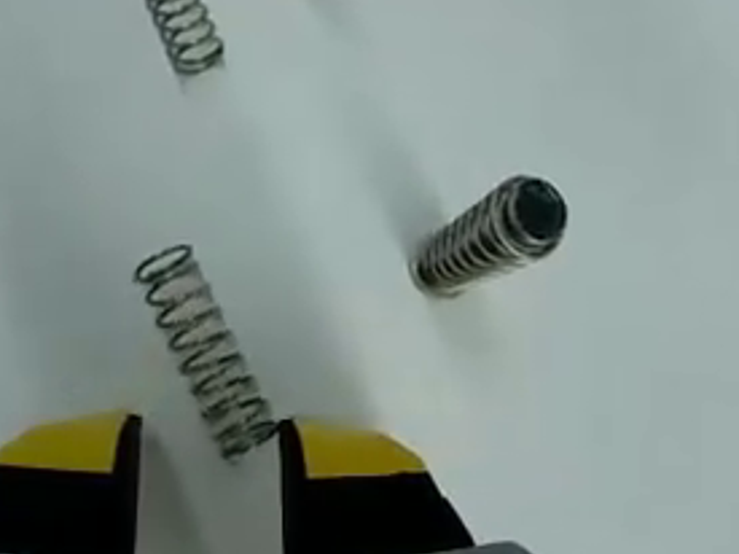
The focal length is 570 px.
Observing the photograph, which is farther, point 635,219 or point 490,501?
point 635,219

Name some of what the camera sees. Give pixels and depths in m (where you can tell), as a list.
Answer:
- sprung pin [490, 238]: 0.108 m
- desk [716, 4]

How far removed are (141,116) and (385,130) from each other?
6.9cm

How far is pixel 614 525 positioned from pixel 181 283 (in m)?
0.148

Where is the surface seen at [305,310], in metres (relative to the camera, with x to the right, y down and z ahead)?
(-0.016, 0.009, 0.144)

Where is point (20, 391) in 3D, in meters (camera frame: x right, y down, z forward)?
(-0.087, 0.033, 0.126)

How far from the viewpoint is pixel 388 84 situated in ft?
0.522

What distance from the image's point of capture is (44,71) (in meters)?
0.139

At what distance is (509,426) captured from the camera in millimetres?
150

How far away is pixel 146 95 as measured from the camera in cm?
14.5

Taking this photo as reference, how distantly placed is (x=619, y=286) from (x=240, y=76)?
5.09 inches

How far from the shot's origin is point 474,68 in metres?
0.166

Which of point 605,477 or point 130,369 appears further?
point 605,477

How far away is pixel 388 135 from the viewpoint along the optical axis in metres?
0.156

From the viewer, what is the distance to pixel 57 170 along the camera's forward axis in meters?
0.136

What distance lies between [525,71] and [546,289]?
6.7 centimetres

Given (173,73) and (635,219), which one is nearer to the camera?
(173,73)

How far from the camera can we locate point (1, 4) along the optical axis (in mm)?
140
